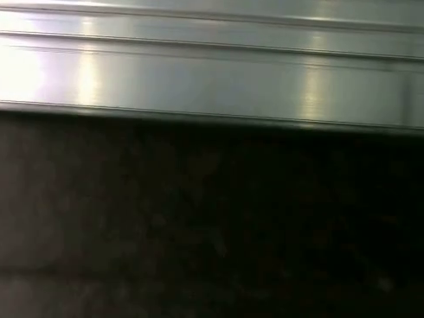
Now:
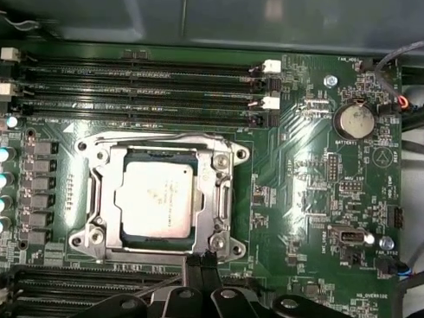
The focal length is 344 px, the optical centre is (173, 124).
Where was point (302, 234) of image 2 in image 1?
out of view
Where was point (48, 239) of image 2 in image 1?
out of view
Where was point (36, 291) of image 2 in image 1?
out of view
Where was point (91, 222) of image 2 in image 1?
out of view
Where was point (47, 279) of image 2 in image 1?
out of view
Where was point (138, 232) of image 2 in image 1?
out of view
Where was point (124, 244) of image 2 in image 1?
out of view
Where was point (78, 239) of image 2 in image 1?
out of view
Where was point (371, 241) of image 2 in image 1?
out of view
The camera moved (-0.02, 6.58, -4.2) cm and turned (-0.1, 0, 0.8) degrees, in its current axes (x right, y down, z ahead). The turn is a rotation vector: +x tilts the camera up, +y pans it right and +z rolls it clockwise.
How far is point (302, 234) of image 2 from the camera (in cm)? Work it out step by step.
Match in image 1: out of view, so can't triangulate
Depth by eye: about 20.0 cm
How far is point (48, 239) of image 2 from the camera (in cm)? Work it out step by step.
Match in image 1: out of view, so can't triangulate
Depth by eye: about 19.9 cm
